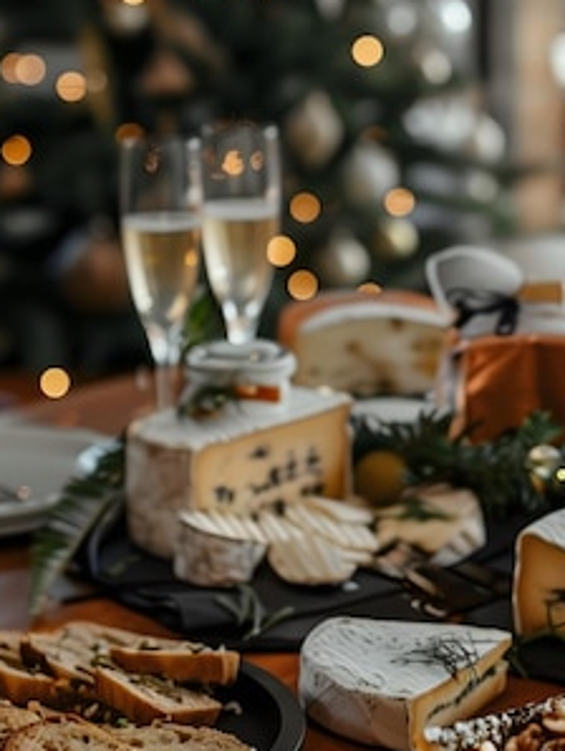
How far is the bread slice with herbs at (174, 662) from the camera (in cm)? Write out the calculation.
Opposite edges: (109, 651), (238, 672)
Physical span ≈ 8.0 cm
Span in pixels = √((238 - 109)² + (672 - 651)²) = 131 px
Focal length ≈ 2090 px
Distance = focal length × physical span / span in pixels = 2090 × 8.0 / 131 = 127.6 cm
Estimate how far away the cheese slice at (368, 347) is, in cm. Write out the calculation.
Opposite edges: (287, 343), (443, 352)
Physical span ≈ 14.3 cm
Span in pixels = √((443 - 287)² + (352 - 343)²) = 156 px
Distance = focal length × physical span / span in pixels = 2090 × 14.3 / 156 = 191.6 cm
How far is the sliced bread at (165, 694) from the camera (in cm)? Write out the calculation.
Opposite edges: (94, 687), (219, 715)
Physical span ≈ 7.5 cm
Span in pixels = √((219 - 94)² + (715 - 687)²) = 128 px
Distance = focal length × physical span / span in pixels = 2090 × 7.5 / 128 = 122.5 cm
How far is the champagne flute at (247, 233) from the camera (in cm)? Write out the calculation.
Opposite edges: (240, 124), (244, 343)
Physical span ≈ 18.2 cm
Span in pixels = √((244 - 240)² + (343 - 124)²) = 219 px
Distance = focal length × physical span / span in pixels = 2090 × 18.2 / 219 = 173.7 cm
